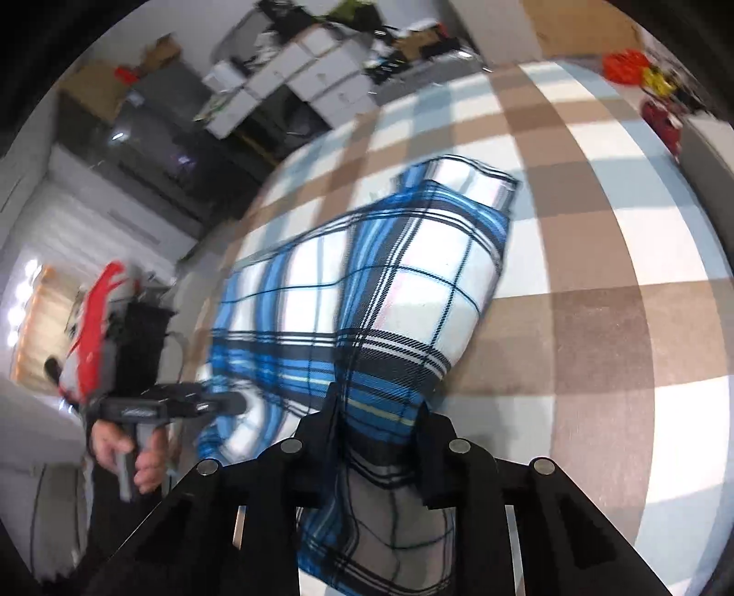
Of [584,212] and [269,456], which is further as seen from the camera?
[584,212]

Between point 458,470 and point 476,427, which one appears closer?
point 458,470

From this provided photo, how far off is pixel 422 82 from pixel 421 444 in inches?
46.91

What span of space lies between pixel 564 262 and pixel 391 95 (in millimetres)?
1149

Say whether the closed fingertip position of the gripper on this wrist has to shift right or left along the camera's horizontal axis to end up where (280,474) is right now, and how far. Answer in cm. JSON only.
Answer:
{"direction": "left", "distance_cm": 2.9}

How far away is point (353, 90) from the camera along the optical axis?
3.453 feet

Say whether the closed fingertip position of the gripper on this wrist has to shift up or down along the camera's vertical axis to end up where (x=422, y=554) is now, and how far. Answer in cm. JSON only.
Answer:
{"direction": "down", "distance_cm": 7.4}

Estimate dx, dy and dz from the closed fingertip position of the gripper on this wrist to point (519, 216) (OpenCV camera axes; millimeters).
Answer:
(83, -98, 21)

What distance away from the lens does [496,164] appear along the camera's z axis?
7.09 inches

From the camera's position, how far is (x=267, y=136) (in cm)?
157.9

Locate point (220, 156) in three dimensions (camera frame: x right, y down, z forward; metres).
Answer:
(-1.043, -1.051, 1.414)

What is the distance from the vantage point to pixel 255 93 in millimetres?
1038

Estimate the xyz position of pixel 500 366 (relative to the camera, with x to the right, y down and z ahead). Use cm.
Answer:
(5.6, 2.3, 12.3)

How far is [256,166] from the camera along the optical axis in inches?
63.39

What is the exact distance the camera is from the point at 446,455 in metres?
0.076

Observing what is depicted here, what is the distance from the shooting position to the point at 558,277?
122 mm

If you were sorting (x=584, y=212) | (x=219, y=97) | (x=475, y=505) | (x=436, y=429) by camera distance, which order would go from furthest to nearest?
(x=219, y=97)
(x=584, y=212)
(x=436, y=429)
(x=475, y=505)

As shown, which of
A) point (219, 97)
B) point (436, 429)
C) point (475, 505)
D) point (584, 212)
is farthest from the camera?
point (219, 97)

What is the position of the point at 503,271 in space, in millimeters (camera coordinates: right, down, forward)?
(66, -25, 142)

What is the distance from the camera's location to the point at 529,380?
0.368 feet

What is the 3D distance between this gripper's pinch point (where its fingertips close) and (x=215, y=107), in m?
1.972

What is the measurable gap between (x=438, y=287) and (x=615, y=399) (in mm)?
94

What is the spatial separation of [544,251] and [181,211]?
2.767 meters

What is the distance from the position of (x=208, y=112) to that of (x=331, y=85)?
910mm

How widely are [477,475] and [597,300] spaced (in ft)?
0.328

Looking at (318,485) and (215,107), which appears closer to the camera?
(318,485)

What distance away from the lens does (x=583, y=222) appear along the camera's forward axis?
12.3cm
